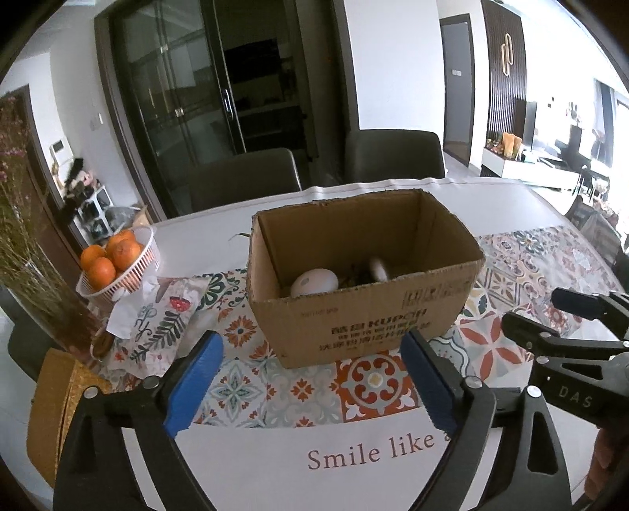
- How far back is the point at (306, 216) relative to the point at (456, 220), as seen by the camera?
Options: 6.9 cm | 3.4 cm
- 6.9 cm
- How far back is the point at (165, 358) relative to the point at (497, 358), as seen by the camera?
Options: 6.8 cm | 4.1 cm
- 4.1 cm
- Which is the more faraway one, the point at (431, 233) or the point at (335, 138)?
Options: the point at (431, 233) | the point at (335, 138)
- the point at (335, 138)
- Say the depth of the point at (260, 368).
Options: 14.5 cm | 30.5 cm
- 30.5 cm
- Please give distance of the point at (165, 358) from the point at (431, 233).
Options: 42.1 cm | 26.6 cm | 66.6 cm
- 42.1 cm
